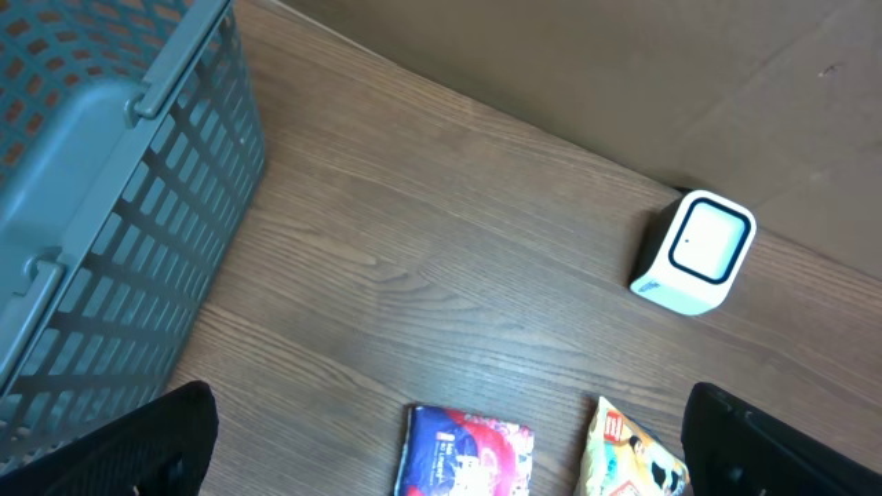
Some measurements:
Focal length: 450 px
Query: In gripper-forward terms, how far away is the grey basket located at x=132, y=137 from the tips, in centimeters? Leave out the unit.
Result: 18.4
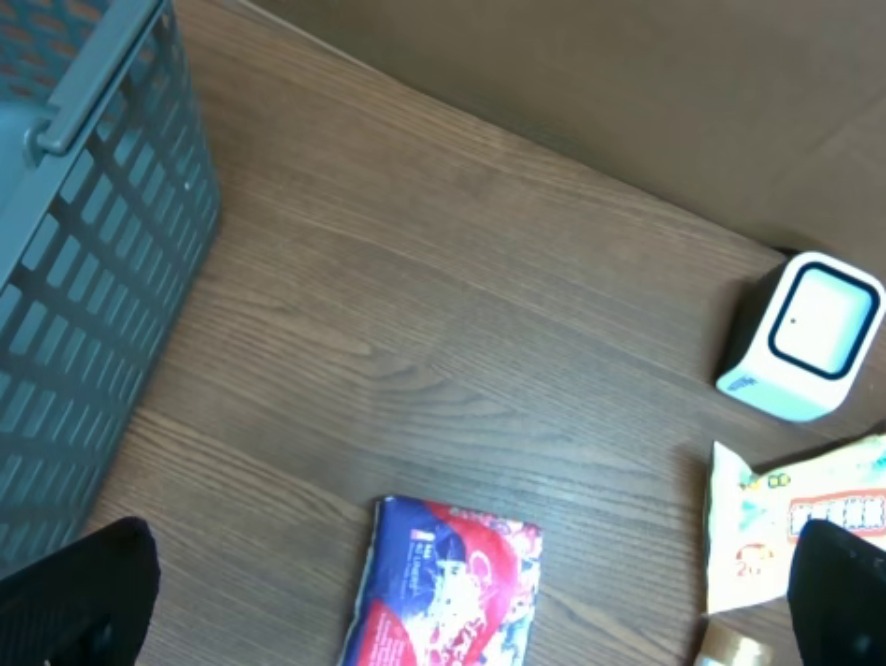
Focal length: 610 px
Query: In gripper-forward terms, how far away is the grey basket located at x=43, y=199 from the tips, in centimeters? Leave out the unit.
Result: 17.8
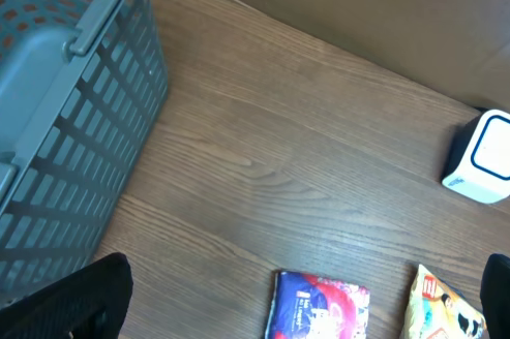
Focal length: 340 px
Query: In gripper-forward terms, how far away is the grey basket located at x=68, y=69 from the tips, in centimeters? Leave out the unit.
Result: 18.4
